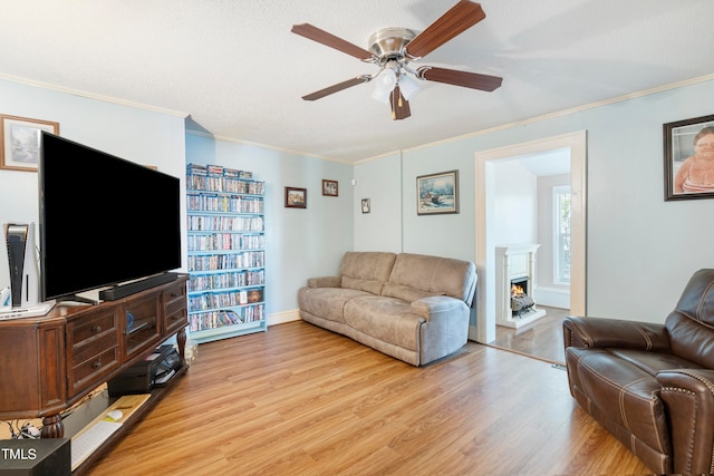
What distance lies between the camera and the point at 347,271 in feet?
15.6

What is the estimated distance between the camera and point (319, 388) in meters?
2.53

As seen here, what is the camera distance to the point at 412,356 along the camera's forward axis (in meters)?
2.91

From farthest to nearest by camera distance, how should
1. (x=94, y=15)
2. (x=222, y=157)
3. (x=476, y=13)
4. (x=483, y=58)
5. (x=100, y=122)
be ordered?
(x=222, y=157), (x=100, y=122), (x=483, y=58), (x=94, y=15), (x=476, y=13)

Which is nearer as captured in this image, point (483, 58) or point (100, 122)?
point (483, 58)

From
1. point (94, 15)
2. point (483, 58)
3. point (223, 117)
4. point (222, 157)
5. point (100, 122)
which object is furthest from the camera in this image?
point (222, 157)

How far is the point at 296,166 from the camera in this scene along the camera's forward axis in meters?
4.52

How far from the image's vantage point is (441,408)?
87.8 inches

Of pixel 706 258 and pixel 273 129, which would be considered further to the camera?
pixel 273 129

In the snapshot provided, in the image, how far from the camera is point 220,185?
3633 millimetres

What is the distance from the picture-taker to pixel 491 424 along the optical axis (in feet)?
6.68

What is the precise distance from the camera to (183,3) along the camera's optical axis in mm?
1551

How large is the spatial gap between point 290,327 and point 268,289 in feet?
1.93

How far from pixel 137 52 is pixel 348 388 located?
2757mm

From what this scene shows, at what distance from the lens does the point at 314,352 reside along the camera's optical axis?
10.8 ft

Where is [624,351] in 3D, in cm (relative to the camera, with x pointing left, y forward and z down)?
(-173, 204, 74)

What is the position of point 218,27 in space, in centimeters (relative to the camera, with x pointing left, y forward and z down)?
(76, 172, -115)

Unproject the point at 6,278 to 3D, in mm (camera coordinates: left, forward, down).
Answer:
(2484, 2238, 284)

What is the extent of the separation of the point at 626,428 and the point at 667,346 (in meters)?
0.83

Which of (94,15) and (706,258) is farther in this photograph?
(706,258)

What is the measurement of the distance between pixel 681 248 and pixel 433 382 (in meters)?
2.18

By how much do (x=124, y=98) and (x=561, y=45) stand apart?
3.26 meters

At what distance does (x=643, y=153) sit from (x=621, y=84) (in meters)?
0.60
